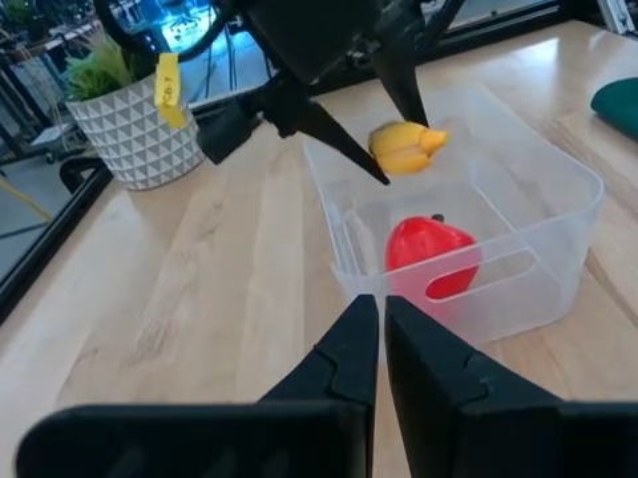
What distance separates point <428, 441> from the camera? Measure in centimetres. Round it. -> About 7 cm
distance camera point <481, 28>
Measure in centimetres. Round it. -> About 63 cm
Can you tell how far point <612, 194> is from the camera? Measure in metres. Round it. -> About 0.30 m
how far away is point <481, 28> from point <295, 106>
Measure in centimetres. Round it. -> About 53 cm
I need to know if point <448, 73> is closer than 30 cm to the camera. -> No
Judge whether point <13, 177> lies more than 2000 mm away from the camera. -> Yes
